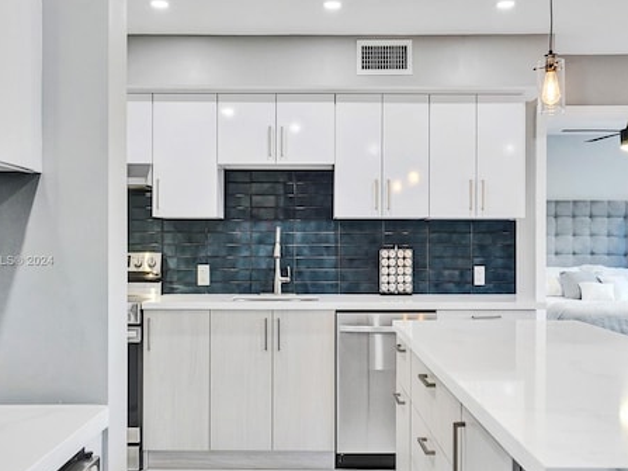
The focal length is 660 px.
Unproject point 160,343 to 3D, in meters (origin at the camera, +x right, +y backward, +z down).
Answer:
(-0.89, -3.83, 0.63)

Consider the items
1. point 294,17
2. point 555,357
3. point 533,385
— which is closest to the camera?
point 533,385

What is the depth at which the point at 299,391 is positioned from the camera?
3.81 metres

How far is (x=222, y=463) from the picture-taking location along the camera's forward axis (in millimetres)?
3840

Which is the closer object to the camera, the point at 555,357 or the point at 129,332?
the point at 555,357

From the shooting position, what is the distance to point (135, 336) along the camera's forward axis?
150 inches

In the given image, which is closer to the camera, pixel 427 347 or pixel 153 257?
pixel 427 347

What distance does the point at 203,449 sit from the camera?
3.81 metres

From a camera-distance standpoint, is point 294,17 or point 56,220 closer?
point 56,220

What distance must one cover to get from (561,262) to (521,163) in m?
4.29

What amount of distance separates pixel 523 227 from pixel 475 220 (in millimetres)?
306

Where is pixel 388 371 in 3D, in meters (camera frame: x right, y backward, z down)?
(0.43, -3.77, 0.79)

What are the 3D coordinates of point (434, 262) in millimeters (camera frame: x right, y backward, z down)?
(808, -4380, 180)

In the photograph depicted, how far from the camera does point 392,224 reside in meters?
4.39

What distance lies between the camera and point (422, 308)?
3812 mm

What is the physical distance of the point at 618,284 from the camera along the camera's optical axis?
23.4 ft

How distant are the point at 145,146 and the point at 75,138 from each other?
250 centimetres

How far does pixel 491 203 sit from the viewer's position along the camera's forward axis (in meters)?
4.05

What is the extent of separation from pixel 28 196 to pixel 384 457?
9.19 ft

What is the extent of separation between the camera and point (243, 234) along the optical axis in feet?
14.4

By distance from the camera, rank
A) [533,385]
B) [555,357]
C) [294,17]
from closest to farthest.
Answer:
[533,385], [555,357], [294,17]

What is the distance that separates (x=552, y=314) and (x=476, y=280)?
2188 millimetres

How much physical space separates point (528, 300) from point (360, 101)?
1.63 meters
